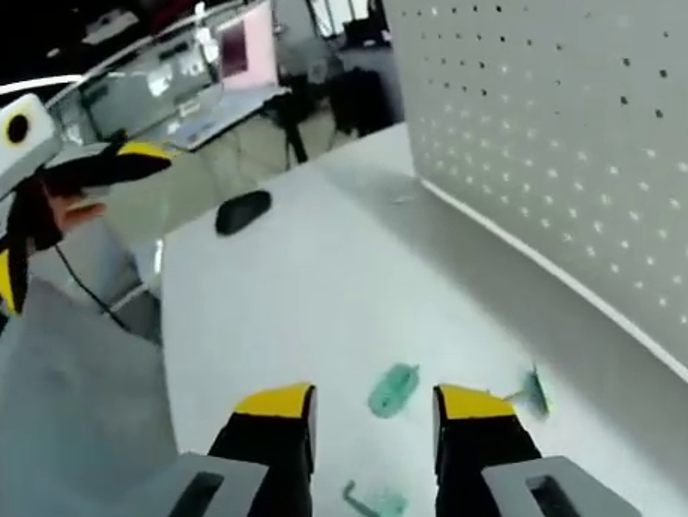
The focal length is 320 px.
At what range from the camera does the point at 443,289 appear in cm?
28.5

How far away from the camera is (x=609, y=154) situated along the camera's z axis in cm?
14.9

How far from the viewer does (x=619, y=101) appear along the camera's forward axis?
121mm

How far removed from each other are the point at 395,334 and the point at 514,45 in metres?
0.25

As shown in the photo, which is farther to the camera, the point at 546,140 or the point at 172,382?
the point at 172,382

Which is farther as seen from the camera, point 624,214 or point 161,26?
point 161,26

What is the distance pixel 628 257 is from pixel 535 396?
126mm

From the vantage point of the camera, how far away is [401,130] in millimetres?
582

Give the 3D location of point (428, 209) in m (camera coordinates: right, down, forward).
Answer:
(0.104, -0.059, 0.377)

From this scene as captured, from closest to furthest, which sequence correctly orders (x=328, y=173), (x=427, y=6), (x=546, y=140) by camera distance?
(x=546, y=140)
(x=427, y=6)
(x=328, y=173)

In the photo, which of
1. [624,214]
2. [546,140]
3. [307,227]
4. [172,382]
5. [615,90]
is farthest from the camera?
[307,227]

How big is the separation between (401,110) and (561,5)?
2238 mm

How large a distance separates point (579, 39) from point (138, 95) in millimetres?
5799

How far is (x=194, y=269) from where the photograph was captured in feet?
1.36

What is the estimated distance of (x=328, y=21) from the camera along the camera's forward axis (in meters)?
4.35

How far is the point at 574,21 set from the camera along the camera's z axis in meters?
0.12

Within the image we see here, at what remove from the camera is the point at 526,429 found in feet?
0.56

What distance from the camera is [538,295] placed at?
246mm

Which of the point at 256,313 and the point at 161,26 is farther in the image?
the point at 161,26

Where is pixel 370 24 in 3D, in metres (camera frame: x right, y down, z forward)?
(0.178, -1.962, 2.155)

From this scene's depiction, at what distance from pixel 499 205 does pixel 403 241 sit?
0.11 m

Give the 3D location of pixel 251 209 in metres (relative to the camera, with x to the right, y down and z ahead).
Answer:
(-0.139, -0.071, 0.459)

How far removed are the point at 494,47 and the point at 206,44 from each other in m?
5.74
